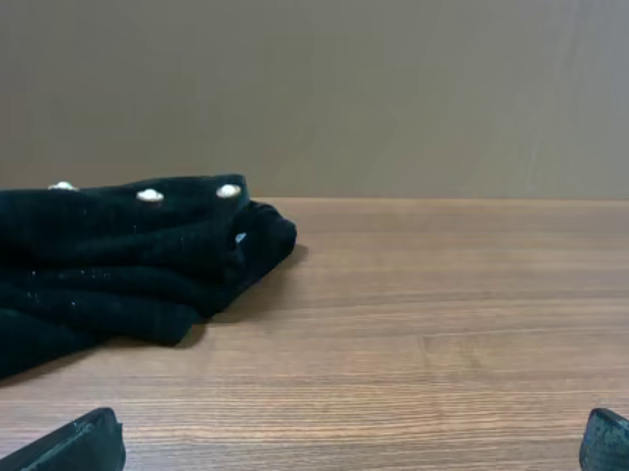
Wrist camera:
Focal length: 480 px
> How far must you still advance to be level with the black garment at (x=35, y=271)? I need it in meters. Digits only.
0.23
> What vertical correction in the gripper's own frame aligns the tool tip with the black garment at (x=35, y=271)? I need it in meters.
down: 0.08
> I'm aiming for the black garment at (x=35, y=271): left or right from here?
left
